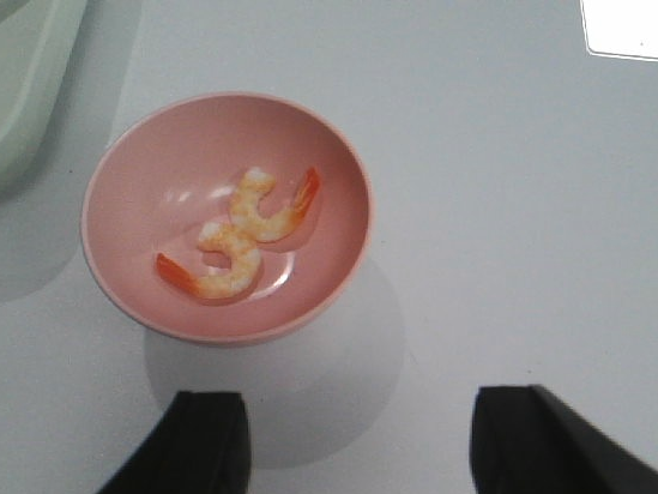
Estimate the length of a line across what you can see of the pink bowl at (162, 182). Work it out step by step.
Real size ≈ 13.1 cm
Edges: (82, 218), (370, 218)
Size in the image = 370 - 82 = 288 px
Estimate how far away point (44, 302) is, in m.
0.315
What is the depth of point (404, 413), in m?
0.302
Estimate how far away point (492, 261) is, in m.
0.340
